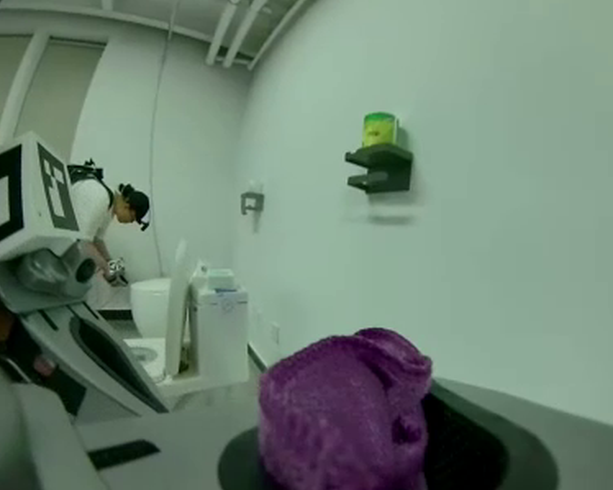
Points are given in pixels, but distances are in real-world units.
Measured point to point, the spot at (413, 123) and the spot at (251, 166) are 155.2 cm apart.
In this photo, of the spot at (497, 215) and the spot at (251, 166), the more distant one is the spot at (251, 166).
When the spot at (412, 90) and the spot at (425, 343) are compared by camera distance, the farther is the spot at (412, 90).
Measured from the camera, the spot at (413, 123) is 57.5 cm away.
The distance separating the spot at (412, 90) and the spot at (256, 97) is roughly 195.9 cm.
